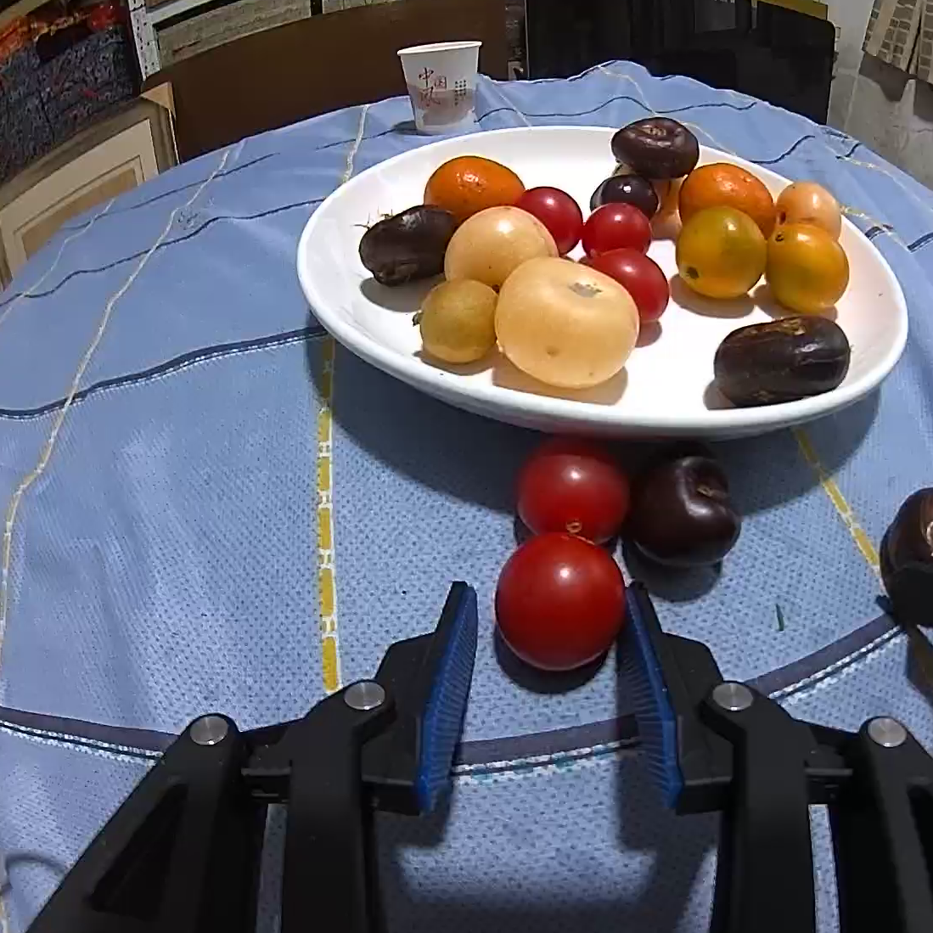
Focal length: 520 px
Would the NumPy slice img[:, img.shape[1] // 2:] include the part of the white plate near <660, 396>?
yes
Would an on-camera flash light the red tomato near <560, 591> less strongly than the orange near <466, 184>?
no
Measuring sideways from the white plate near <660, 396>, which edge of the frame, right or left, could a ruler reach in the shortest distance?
right
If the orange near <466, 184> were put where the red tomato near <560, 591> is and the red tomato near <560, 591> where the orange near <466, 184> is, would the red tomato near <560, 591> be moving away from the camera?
yes
